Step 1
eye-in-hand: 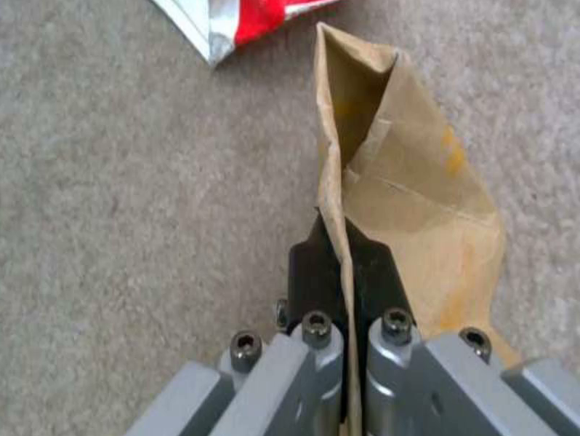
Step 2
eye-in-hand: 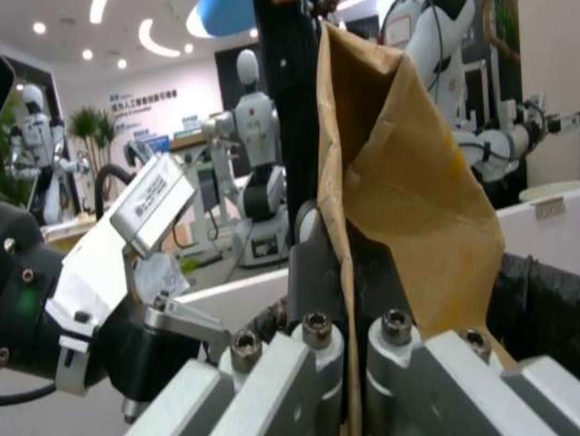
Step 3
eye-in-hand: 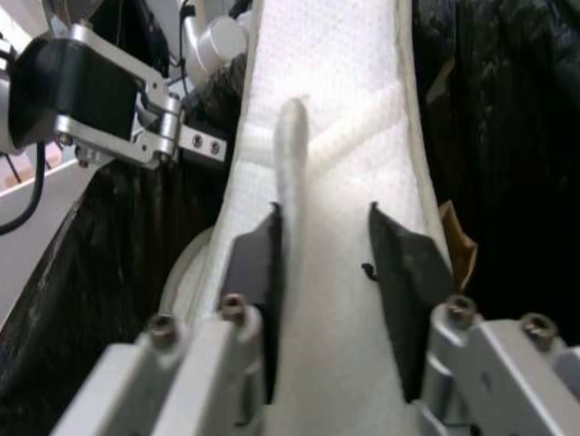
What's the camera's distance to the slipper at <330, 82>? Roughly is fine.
approximately 179 millimeters
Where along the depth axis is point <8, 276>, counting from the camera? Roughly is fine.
approximately 480 millimeters
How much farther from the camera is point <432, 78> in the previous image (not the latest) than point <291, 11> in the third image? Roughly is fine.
807 millimeters
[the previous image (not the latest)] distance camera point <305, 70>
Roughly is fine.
approximately 1821 millimeters
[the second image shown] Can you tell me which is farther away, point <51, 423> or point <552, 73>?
point <552, 73>
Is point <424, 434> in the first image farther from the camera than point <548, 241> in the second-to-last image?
no
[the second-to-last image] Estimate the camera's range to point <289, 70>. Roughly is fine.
approximately 1833 millimeters
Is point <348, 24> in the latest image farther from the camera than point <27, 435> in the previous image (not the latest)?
no
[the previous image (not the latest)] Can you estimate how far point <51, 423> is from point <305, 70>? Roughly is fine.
approximately 1580 millimeters
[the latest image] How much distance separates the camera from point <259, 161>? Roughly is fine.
approximately 174 millimeters
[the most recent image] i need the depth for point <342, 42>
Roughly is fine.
approximately 183 millimeters
